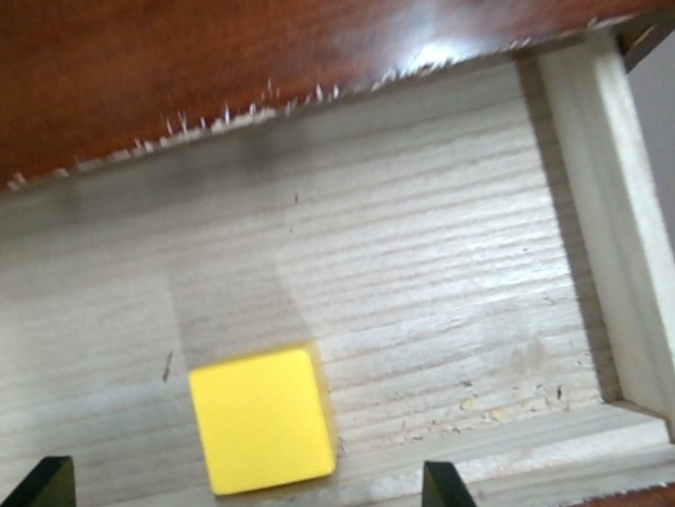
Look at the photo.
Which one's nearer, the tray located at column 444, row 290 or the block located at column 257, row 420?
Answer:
The block is nearer.
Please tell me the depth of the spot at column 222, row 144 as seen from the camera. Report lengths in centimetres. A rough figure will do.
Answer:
Its depth is about 28 cm.
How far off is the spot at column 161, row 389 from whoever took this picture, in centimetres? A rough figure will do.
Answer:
Roughly 28 cm from the viewpoint.
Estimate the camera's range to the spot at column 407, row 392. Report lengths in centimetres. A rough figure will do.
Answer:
The depth is 27 cm.
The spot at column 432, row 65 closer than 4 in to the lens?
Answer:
no
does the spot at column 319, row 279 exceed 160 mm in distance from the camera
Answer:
yes
